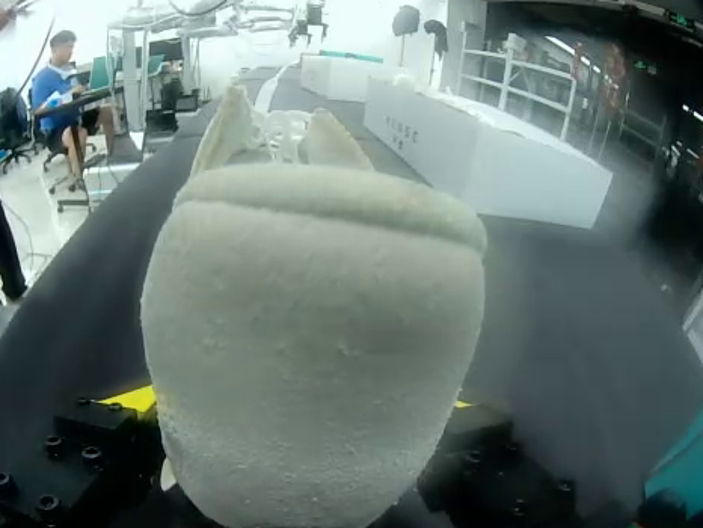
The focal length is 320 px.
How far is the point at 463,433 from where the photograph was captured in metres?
0.069

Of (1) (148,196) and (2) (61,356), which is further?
(1) (148,196)

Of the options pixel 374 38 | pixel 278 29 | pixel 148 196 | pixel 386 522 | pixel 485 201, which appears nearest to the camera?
pixel 386 522

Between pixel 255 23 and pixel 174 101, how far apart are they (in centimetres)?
117.5

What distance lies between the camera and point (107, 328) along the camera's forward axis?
0.445 feet

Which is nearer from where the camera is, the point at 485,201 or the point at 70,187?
the point at 485,201

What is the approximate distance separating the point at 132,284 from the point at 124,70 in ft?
7.027

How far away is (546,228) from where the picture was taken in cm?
35.2

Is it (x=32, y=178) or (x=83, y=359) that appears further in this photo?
(x=32, y=178)

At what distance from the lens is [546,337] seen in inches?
7.63

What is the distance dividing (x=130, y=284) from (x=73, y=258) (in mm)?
70

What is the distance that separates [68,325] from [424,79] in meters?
4.869

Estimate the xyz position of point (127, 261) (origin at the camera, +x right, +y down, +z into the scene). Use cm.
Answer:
(-15.4, -0.2, 18.2)

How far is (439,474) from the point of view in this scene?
67 millimetres

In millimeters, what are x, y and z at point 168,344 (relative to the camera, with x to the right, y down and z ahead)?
(-32, 15, 49)

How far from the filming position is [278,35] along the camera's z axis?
3.098 meters

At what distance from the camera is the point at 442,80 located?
13.186ft

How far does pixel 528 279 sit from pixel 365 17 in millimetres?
4419

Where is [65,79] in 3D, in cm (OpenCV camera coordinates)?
(-200.0, -142.7, 132.0)

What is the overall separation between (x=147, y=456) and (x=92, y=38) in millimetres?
4376

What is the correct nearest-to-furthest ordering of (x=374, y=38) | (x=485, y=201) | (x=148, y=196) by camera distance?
(x=148, y=196) → (x=485, y=201) → (x=374, y=38)

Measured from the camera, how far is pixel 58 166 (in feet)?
6.874

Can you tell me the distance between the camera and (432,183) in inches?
14.69
